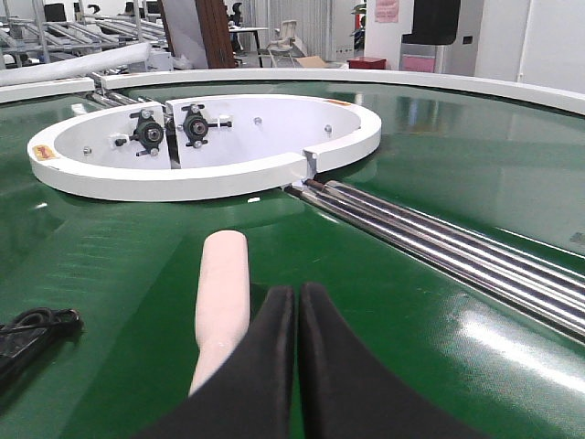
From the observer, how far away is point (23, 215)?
589mm

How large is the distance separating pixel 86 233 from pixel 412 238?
0.380 meters

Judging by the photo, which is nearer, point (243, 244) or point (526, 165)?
point (243, 244)

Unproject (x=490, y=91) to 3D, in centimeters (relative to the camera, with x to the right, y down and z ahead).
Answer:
(55.2, -31.9, 128.5)

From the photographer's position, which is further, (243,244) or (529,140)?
(529,140)

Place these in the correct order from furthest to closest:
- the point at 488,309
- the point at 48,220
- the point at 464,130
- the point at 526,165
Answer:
the point at 464,130, the point at 526,165, the point at 48,220, the point at 488,309

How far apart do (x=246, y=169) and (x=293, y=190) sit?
0.082 metres

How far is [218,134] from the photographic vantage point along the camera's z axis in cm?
113.1

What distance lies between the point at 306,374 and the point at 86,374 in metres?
0.296

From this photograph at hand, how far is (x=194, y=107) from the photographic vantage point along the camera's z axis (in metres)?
1.093

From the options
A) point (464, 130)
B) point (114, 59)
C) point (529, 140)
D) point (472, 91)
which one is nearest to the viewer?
point (529, 140)

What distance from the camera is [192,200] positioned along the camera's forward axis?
61.5 cm

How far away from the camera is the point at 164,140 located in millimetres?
1062

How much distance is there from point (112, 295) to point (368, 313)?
0.235 meters

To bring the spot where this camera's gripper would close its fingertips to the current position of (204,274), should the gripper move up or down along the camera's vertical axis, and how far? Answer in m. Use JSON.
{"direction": "down", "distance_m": 0.024}

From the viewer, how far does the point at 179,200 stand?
605mm

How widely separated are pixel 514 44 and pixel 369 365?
11.782ft

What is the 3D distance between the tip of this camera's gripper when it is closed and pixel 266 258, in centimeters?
36.2

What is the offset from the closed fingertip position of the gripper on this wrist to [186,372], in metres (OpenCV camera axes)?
(-0.079, 0.092, 0.213)

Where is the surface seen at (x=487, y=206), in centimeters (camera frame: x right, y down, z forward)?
(25.4, 0.1, 59.8)

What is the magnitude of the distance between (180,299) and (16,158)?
57.7cm

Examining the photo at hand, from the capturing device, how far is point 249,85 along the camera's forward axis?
1.553 meters

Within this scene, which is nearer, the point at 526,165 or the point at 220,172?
the point at 220,172

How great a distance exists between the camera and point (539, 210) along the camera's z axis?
0.579m

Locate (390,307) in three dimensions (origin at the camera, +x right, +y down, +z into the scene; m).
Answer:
(0.085, 0.090, 0.398)

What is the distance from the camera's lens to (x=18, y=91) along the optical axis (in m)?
1.303

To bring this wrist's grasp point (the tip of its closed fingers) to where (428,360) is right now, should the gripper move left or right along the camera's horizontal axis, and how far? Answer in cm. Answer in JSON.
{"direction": "right", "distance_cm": 10.0}
